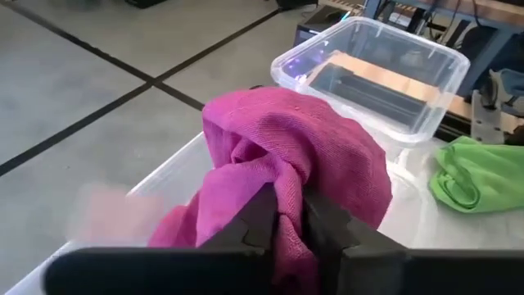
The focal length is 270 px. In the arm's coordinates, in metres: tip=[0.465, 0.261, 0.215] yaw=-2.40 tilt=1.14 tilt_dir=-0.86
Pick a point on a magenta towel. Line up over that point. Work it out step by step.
Magenta towel: pixel (282, 142)
Where the gripper would land: (288, 196)
Gap right in the image: about -0.004 m
Gap up in the image: about 0.005 m
Image right, in the arm's axes = (cos(yaw), sin(yaw)) = (cos(-2.40), sin(-2.40)) = (-0.737, -0.675)
Image up, in the arm's axes = (-sin(yaw), cos(yaw)) = (0.675, -0.737)
Move = gap right * image right + gap up * image up = -0.004 * (-0.737, -0.675) + 0.005 * (0.675, -0.737) = (0.006, -0.001) m
Target = tip + move = (0.465, 0.261) + (0.006, -0.001) = (0.471, 0.260) m
Distance to move = sqrt(0.006^2 + (-0.001)^2) = 0.006 m
Lined up already (within 0.02 m)? 0.006 < 0.02, so yes
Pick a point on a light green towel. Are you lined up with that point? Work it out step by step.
Light green towel: pixel (477, 183)
Where the gripper would land: (288, 196)
Gap right in the image: about 0.301 m
Gap up in the image: about 0.165 m
Image right, in the arm's axes = (cos(yaw), sin(yaw)) = (cos(-2.40), sin(-2.40)) = (-0.737, -0.675)
Image up, in the arm's axes = (-sin(yaw), cos(yaw)) = (0.675, -0.737)
Move = gap right * image right + gap up * image up = 0.301 * (-0.737, -0.675) + 0.165 * (0.675, -0.737) = (-0.110, -0.325) m
Target = tip + move = (0.465, 0.261) + (-0.110, -0.325) = (0.355, -0.064) m
Distance to move = sqrt((-0.110)^2 + (-0.325)^2) = 0.343 m
Lined up (within 0.02 m)? 0.343 >= 0.02, so no
